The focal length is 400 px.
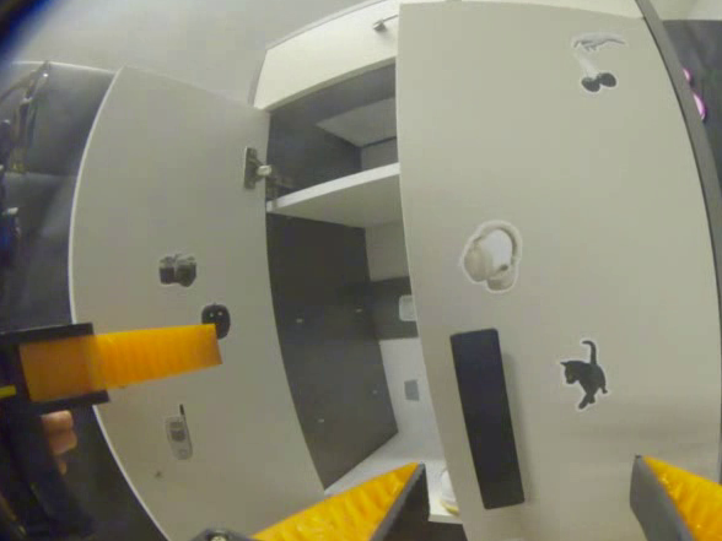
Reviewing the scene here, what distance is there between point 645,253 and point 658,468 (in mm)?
219

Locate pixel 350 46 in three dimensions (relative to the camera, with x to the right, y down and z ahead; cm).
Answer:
(-4.8, -32.5, 44.2)

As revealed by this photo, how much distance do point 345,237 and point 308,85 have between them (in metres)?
0.30

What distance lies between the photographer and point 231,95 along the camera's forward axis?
47.6 centimetres

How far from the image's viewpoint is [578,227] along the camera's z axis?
26.1 centimetres

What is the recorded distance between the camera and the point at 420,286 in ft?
0.94

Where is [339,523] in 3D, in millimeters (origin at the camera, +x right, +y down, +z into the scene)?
(-15, 84, 99)

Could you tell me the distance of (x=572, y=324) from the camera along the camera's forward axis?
0.26 m

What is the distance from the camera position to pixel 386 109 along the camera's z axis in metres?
0.56

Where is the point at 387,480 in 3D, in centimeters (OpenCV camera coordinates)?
(0.3, 8.6, 12.7)

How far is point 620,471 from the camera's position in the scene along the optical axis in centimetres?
23.6

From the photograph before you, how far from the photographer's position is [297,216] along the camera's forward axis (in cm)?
56.8

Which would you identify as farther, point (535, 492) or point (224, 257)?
point (224, 257)

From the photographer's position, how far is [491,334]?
273mm

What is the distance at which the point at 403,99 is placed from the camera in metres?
0.29

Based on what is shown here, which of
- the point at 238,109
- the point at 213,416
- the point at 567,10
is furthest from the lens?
the point at 238,109

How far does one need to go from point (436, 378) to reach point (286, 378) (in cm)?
27.0

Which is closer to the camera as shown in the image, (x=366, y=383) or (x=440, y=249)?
(x=440, y=249)

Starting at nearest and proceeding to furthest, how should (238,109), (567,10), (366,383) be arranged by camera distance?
(567,10), (238,109), (366,383)

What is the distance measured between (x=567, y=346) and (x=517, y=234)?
0.344 feet

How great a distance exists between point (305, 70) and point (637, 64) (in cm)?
40.3

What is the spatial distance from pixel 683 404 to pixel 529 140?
287 millimetres

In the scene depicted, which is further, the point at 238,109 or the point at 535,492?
the point at 238,109
